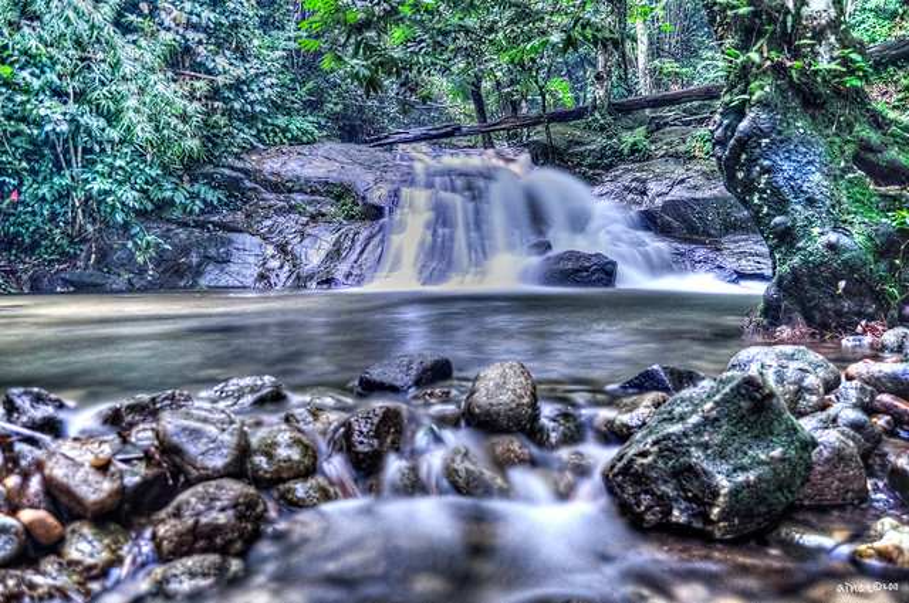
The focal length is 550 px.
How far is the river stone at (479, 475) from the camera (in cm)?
269.7
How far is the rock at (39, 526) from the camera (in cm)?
212.7
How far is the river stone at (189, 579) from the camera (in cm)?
204.9
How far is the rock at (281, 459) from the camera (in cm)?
264.8
